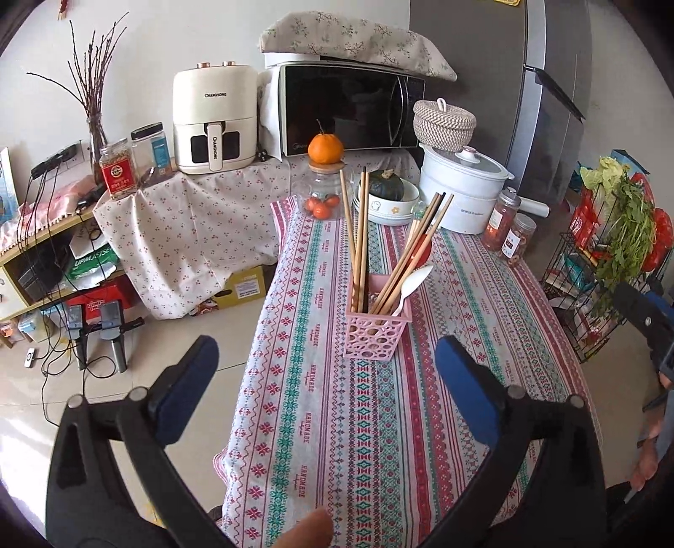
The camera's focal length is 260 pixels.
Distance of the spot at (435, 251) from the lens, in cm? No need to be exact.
about 53 centimeters
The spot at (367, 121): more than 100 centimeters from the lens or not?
no
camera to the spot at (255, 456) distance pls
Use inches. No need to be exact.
about 9 inches
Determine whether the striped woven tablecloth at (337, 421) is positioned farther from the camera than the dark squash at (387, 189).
no
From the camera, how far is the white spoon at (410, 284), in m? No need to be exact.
about 0.28 meters
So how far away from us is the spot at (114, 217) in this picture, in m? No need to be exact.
about 0.50 meters
